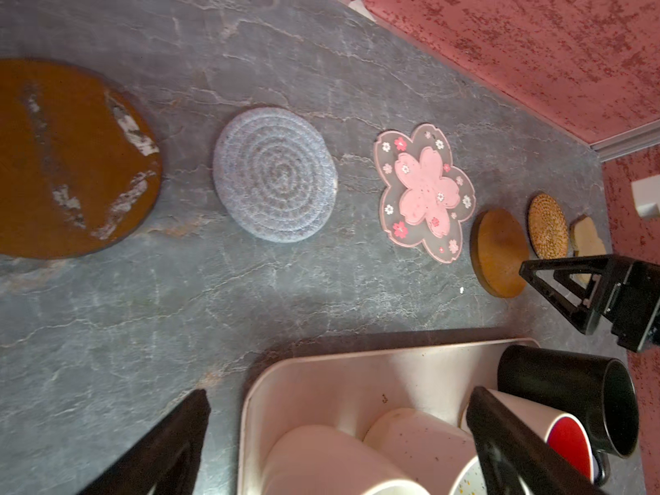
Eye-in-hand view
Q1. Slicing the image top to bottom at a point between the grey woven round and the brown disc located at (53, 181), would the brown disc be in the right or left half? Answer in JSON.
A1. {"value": "left"}

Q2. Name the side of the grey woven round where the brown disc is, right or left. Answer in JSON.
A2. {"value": "left"}

